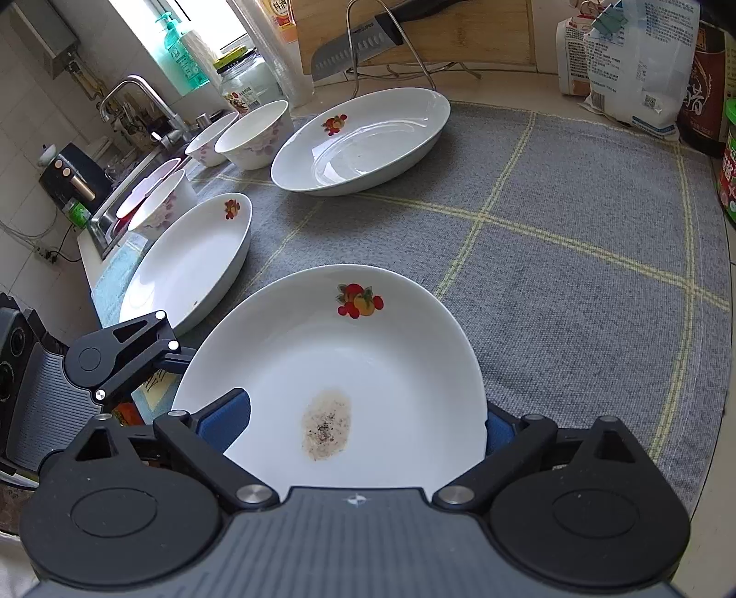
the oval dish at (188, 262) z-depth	326 millimetres
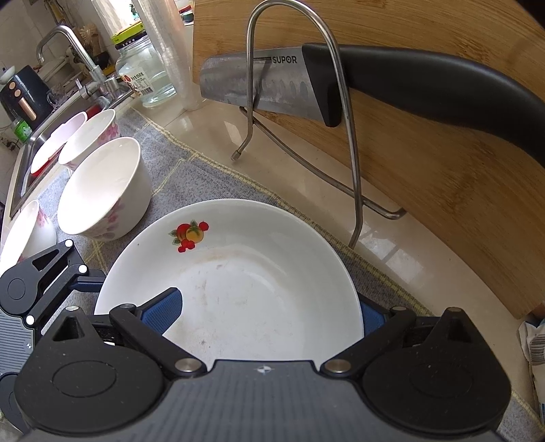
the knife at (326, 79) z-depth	107 millimetres
